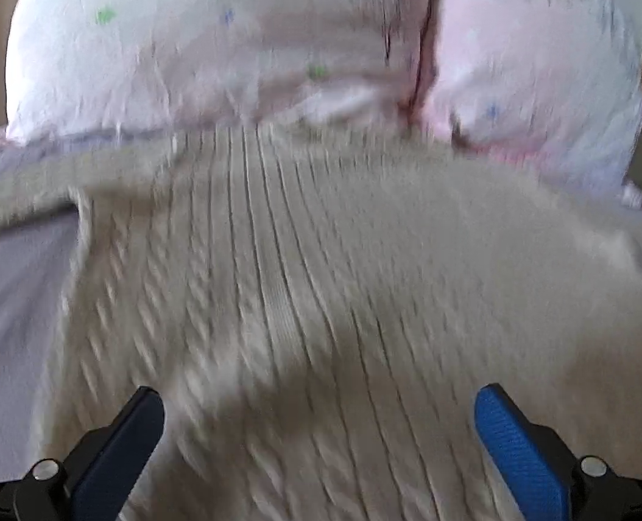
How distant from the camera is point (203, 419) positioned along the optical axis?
0.434ft

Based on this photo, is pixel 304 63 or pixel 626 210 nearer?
pixel 304 63

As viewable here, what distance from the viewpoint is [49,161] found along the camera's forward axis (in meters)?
0.307

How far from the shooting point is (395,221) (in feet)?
0.916

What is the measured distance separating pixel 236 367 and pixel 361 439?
0.202 ft

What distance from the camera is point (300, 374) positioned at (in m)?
0.158

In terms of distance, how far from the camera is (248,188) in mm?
289

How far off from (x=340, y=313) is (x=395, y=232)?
9.8cm

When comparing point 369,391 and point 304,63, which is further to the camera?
point 304,63

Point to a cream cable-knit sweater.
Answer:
[323,314]

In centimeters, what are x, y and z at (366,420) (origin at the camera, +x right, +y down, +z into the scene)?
(1.9, 6.5, 14.2)

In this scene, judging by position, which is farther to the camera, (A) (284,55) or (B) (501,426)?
(A) (284,55)

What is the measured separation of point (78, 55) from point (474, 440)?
46.7cm

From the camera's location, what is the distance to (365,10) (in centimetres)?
36.4

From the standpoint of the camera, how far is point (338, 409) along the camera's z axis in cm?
14.6

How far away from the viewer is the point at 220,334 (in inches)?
6.71

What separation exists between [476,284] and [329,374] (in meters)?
0.125

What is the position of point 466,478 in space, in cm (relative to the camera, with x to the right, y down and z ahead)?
(5.8, 8.6, 12.2)
